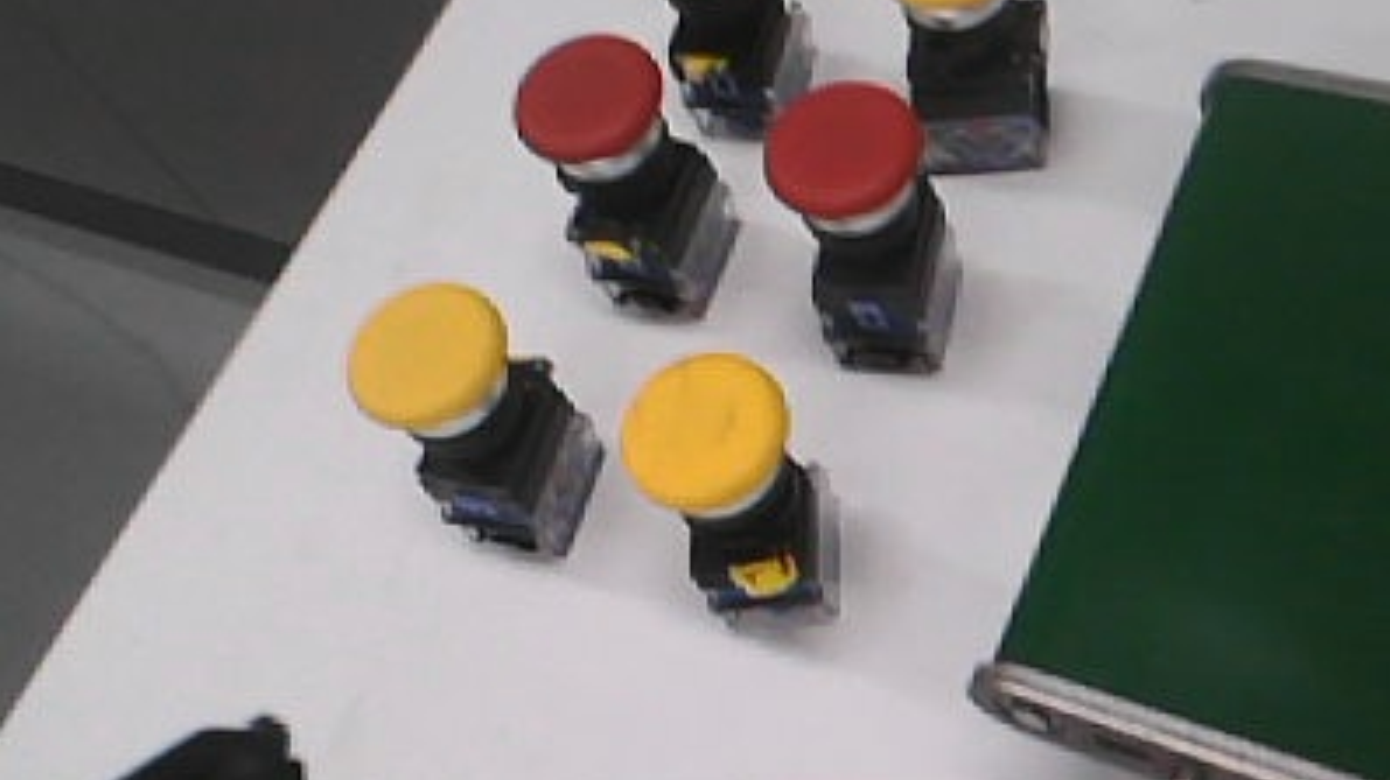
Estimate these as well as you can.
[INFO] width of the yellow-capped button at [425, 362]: 1.5 in
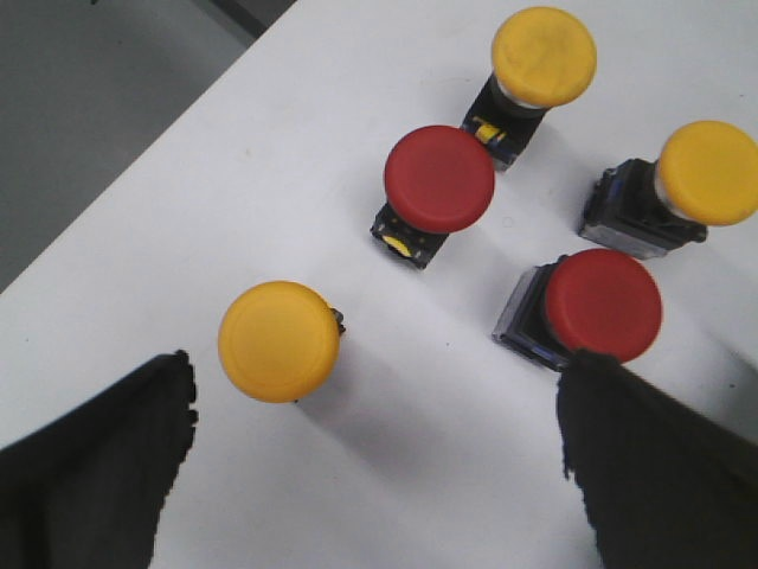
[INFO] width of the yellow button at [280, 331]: 1.5 in
